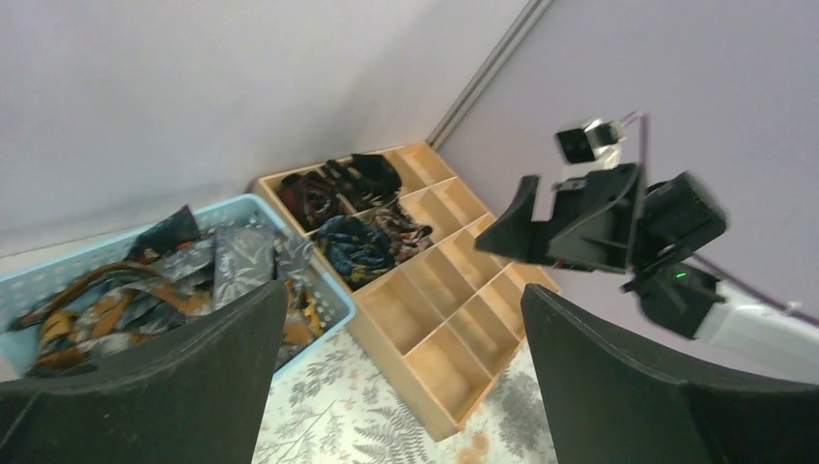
The gap from the gripper tips to the blue basket at pixel (32,284) is around 15.8 inches.
